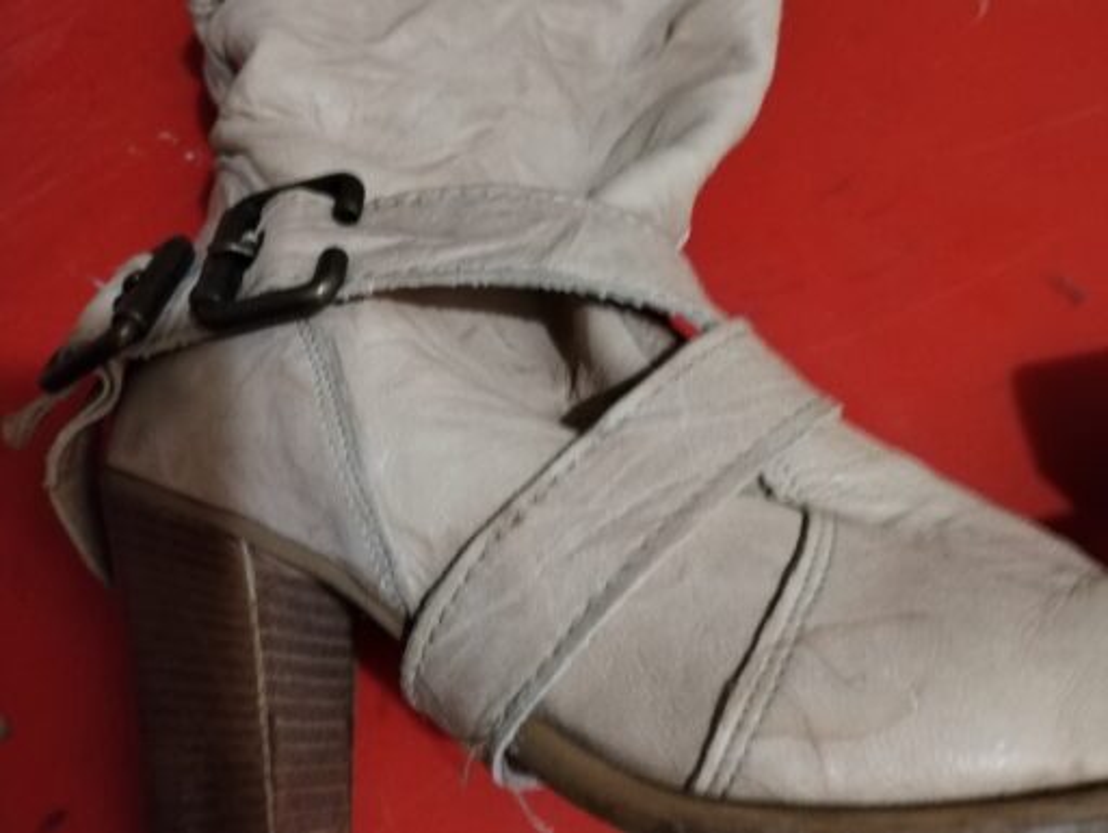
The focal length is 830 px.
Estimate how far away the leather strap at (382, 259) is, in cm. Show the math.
Opposite edges: (45, 487), (661, 231)
True size ~ 16.3 cm
Apparent size = sqrt((661 - 45)**2 + (487 - 231)**2) = 667 px
Distance from the camera = focal length * true size / apparent size = 830 * 16.3 / 667 = 20.3 cm
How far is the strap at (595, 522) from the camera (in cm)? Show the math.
Opposite edges: (766, 348), (436, 723)
True size ~ 11.5 cm
Apparent size = sqrt((766 - 436)**2 + (723 - 348)**2) = 500 px
Distance from the camera = focal length * true size / apparent size = 830 * 11.5 / 500 = 19.1 cm
